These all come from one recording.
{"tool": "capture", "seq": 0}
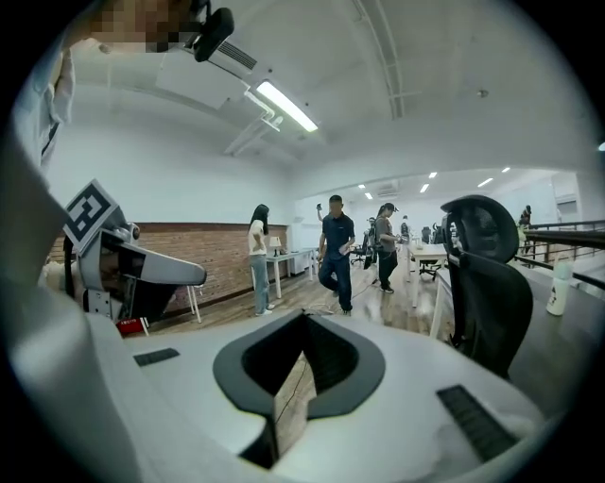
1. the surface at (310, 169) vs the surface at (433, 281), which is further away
the surface at (310, 169)
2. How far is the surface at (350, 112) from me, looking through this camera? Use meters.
2.08 m
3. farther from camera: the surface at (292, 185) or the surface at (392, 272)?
the surface at (292, 185)
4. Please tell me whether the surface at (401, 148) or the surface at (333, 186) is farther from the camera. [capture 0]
the surface at (333, 186)
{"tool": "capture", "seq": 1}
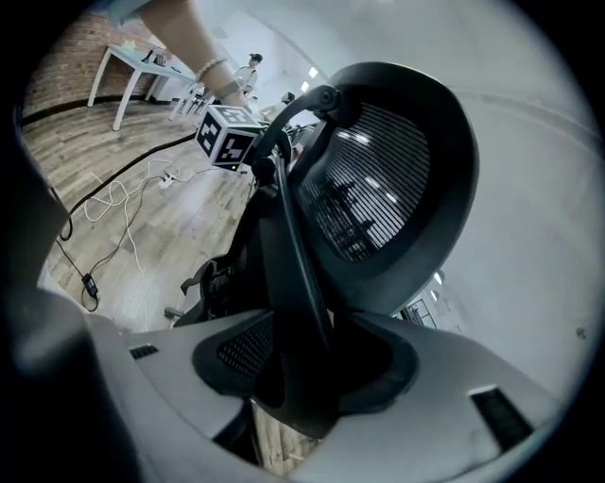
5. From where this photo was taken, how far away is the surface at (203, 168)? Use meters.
1.49 m
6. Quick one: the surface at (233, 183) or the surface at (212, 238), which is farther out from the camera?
the surface at (233, 183)
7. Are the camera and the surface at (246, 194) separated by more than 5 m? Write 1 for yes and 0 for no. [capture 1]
0
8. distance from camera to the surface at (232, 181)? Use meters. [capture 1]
1.86 m
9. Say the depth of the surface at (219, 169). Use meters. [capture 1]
1.74 m
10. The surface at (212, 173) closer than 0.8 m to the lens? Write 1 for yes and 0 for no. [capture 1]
0
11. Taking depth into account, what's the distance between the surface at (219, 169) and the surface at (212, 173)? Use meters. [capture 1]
0.22 m
